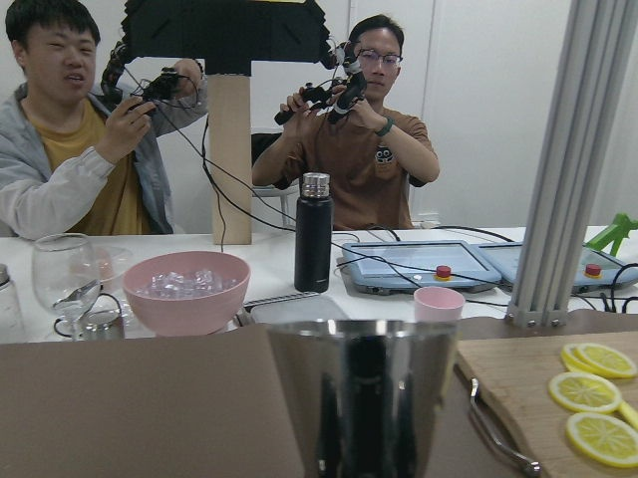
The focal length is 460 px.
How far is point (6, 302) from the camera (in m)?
0.560
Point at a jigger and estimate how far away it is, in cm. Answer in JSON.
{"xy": [364, 382], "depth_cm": 14.6}
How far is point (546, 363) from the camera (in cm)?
47.9
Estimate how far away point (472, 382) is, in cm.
45.8
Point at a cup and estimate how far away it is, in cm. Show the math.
Location: (437, 304)
Opposite edges: (414, 303), (464, 303)
Size in pixels = 464 - 414 = 50 px
Physical size ~ 7.8 cm
Depth = focal length * physical size / size in pixels = 460 * 7.8 / 50 = 71.8 cm
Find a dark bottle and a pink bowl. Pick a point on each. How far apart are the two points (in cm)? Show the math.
Dark bottle: at (315, 209), depth ~ 83.4 cm
Pink bowl: at (197, 316), depth ~ 65.9 cm
Offset in the image plane ~ 23.3 cm
Depth offset = 83.4 - 65.9 = 17.5 cm
Distance = sqrt(offset in the image plane**2 + depth offset**2) = sqrt(23.3**2 + 17.5**2) = 29.1 cm
